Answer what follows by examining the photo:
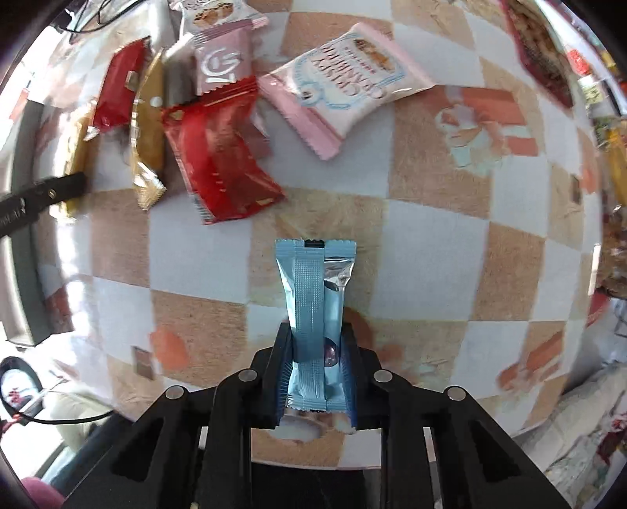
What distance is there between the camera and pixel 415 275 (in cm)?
13.3

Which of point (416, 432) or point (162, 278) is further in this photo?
point (162, 278)

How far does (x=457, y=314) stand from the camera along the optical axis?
13.6 cm

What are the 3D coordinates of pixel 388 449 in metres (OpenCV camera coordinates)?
(0.019, 0.047, 0.046)

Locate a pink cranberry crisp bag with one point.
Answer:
[348, 82]

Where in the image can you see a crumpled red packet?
(223, 168)

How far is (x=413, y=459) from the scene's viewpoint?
4.1 centimetres

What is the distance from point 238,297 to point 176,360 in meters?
0.08

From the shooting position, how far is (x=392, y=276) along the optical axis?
13.3cm

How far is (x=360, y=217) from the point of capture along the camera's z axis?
12.8 centimetres

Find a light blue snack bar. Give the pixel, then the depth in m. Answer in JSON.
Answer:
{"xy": [313, 297], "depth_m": 0.104}

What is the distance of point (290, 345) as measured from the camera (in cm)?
10.5

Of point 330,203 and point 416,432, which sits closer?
point 416,432

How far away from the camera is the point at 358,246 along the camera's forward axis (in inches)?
5.10

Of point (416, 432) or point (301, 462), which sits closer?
point (416, 432)

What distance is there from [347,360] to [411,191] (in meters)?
0.10

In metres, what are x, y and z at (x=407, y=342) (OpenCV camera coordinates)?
(0.059, 0.050, 0.140)

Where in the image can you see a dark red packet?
[540,51]

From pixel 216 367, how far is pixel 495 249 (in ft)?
0.67

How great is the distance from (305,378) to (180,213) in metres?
0.12

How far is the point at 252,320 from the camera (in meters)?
0.14
